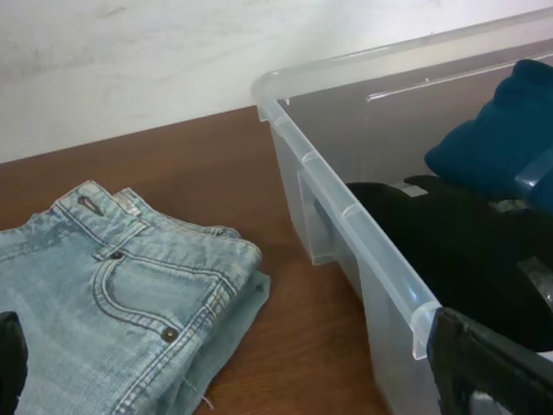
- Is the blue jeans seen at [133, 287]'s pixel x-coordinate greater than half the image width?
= no
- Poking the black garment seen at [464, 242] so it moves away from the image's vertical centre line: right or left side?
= left
